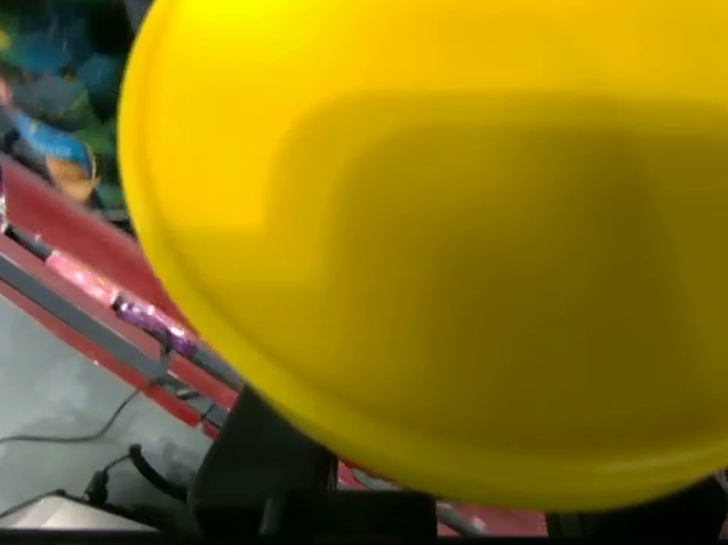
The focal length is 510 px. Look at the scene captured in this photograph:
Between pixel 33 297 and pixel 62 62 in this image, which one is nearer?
pixel 62 62

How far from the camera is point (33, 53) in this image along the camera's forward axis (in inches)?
6.80

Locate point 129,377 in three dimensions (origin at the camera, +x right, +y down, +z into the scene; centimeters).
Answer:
(-46.5, 20.9, 101.3)

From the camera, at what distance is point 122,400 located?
1076 mm

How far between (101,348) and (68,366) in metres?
0.160

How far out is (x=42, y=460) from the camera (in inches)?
41.11

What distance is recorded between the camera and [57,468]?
3.409ft

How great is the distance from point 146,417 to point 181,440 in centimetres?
9.3

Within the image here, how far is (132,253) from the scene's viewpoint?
27.8cm

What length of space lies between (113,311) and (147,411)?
1.583ft

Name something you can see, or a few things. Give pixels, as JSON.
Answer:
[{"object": "bright yellow lid", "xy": [513, 240]}]

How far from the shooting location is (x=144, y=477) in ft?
3.370

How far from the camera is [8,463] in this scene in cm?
104.0

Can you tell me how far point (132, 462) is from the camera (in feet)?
3.409

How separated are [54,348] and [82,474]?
0.276 meters

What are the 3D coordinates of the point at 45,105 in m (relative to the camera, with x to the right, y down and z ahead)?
(-0.120, -0.063, 0.194)
